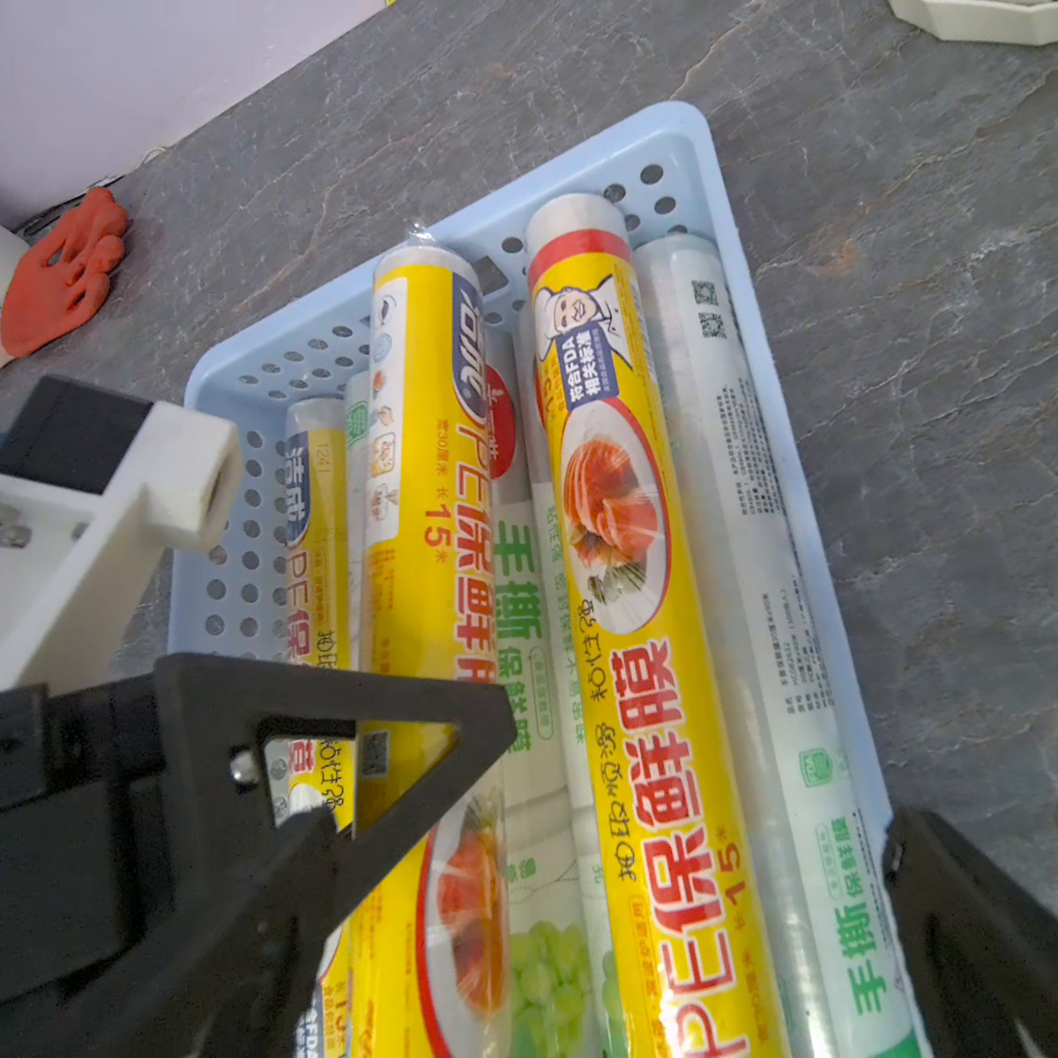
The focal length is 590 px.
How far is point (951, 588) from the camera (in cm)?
20.9
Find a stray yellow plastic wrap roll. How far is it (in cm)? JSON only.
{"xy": [699, 989], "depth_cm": 14.2}
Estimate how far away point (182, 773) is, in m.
0.11
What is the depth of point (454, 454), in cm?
18.5
